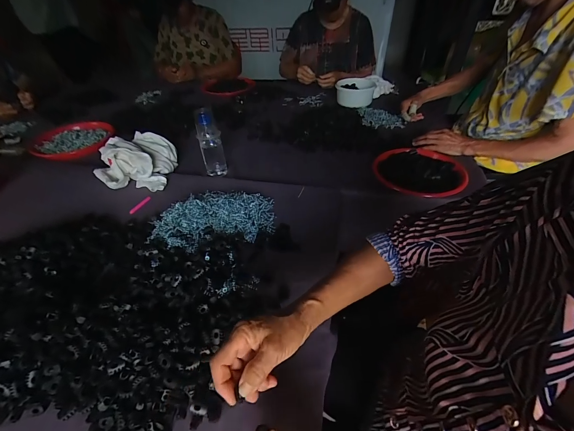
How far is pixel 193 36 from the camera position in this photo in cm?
149.8

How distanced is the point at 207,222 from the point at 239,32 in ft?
6.668

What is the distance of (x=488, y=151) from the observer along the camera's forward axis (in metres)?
0.768

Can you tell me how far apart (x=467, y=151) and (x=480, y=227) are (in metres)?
0.645

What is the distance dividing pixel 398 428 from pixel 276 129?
921mm

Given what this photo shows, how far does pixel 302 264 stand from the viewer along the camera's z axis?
1.749 ft

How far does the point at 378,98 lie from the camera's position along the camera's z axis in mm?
1213

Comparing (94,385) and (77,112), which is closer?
(94,385)

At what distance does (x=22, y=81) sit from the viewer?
4.946ft

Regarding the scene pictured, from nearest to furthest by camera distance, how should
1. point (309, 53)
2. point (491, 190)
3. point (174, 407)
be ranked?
point (491, 190) → point (174, 407) → point (309, 53)

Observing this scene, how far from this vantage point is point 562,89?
2.026 ft

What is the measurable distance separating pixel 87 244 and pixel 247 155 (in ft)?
1.695

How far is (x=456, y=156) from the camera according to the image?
2.650 ft

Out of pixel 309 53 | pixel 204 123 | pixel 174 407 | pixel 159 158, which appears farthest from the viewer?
pixel 309 53

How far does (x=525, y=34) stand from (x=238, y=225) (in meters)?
0.902

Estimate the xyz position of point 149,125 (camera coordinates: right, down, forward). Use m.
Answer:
(-0.543, -0.355, 1.083)

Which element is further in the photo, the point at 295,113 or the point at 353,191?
the point at 295,113

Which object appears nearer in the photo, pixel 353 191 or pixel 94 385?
pixel 94 385

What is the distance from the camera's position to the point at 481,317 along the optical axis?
9.41 inches

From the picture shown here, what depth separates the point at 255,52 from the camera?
96.69 inches

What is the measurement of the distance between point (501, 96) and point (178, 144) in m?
1.024

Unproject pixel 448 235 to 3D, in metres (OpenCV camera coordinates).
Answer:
(0.185, 0.023, 0.314)

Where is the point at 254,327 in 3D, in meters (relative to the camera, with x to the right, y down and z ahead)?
(-0.036, 0.122, 0.301)
